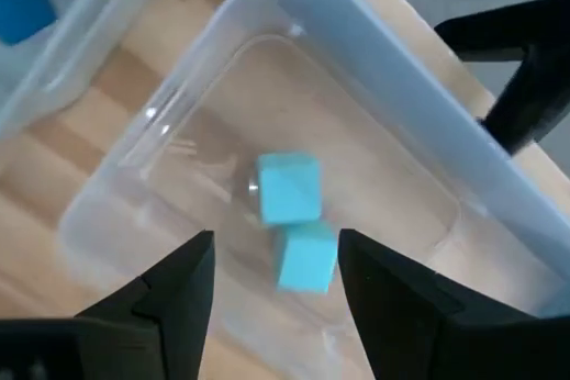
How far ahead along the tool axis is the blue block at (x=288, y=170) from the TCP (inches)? 2.8 in
